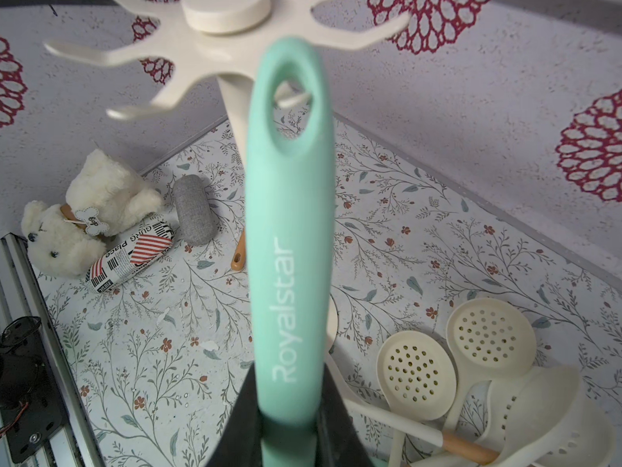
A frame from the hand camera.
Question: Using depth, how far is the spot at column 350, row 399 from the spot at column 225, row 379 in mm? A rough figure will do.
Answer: 186

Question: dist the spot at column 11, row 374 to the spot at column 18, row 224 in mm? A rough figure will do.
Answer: 351

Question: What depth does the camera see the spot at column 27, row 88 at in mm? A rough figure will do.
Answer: 412

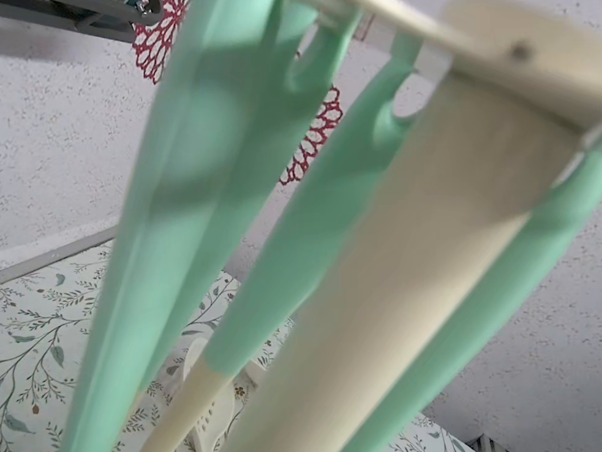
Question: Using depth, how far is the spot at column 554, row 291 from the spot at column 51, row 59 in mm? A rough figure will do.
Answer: 752

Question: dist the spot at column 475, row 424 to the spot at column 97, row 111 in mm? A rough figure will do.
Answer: 794

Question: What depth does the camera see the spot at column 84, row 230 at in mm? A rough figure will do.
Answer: 649

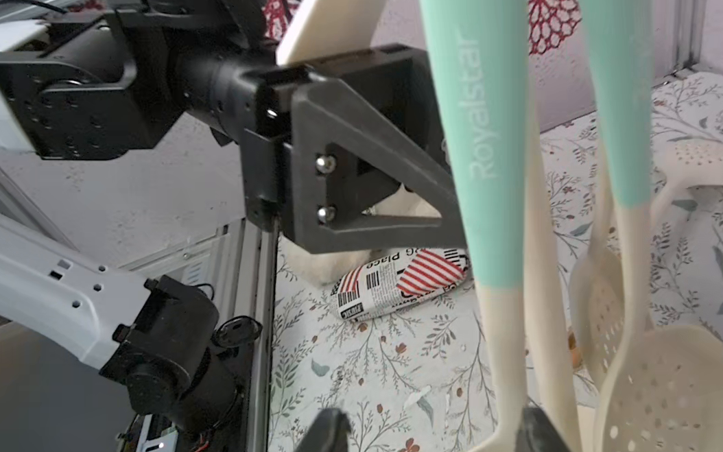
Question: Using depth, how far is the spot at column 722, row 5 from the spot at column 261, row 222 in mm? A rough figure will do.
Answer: 759

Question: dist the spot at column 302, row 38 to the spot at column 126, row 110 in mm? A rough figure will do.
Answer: 117

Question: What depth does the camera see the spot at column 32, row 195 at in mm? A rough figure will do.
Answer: 730

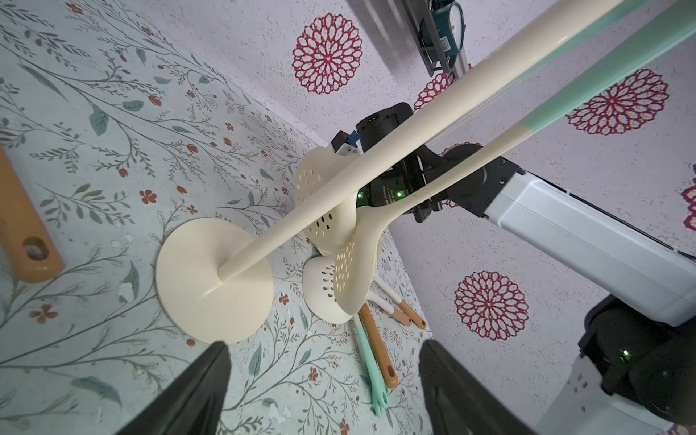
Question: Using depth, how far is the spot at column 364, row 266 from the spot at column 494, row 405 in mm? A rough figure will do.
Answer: 139

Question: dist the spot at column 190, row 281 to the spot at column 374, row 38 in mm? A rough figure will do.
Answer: 592

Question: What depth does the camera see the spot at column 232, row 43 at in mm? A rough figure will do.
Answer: 488

